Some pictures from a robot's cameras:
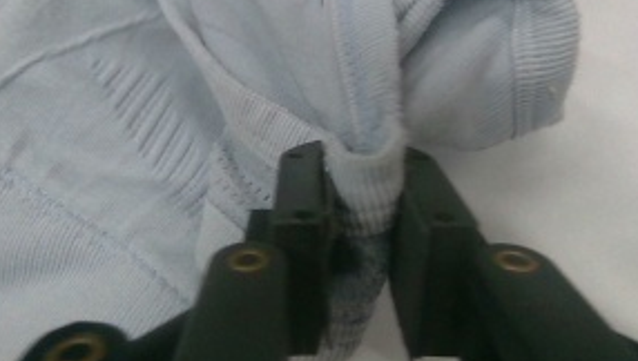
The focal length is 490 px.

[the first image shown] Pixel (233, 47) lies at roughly eleven centimetres from the camera.
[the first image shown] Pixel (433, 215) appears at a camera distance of eight centimetres.
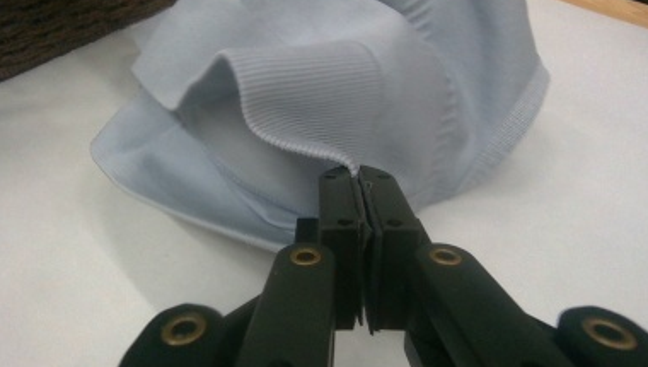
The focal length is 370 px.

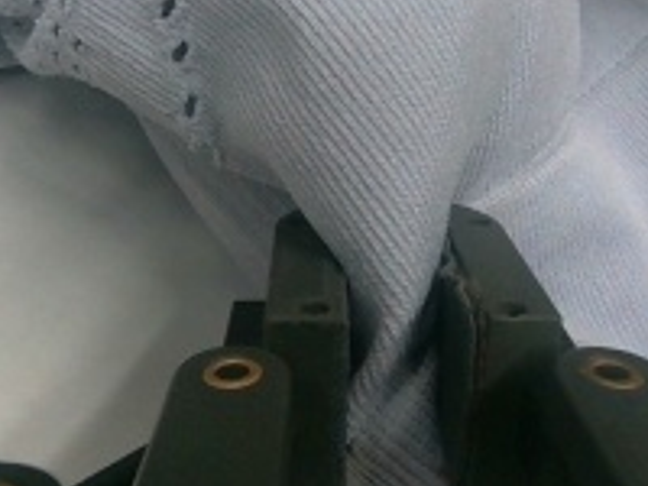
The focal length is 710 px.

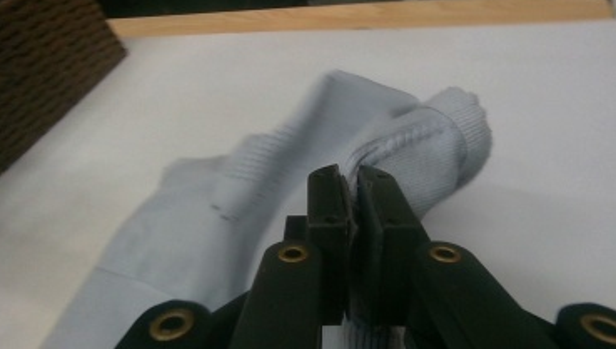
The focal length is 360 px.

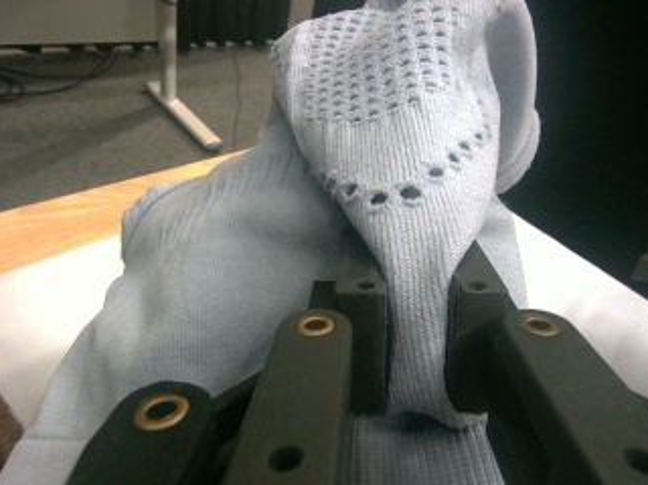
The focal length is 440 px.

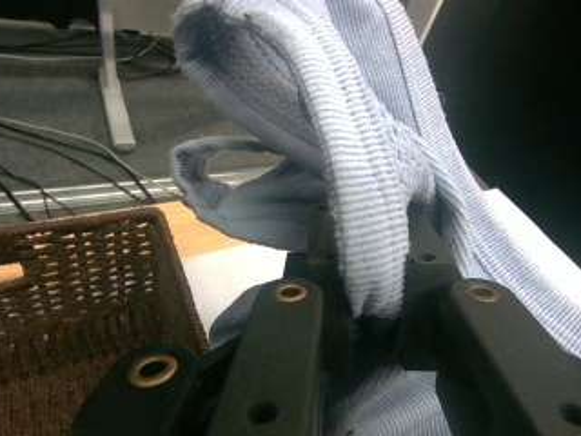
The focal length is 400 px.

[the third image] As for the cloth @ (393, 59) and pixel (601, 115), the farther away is pixel (601, 115).
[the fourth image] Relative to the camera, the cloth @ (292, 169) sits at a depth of twenty centimetres.
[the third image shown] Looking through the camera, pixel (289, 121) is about nine centimetres away.
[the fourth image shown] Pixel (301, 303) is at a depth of six centimetres.
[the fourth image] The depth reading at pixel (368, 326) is eight centimetres.
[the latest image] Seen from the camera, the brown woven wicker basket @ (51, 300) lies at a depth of thirty-one centimetres.
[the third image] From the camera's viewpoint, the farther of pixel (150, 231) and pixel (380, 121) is pixel (150, 231).
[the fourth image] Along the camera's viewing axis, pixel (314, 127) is twenty centimetres out.
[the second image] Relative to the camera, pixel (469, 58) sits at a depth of eighteen centimetres.
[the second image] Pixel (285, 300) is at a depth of six centimetres.
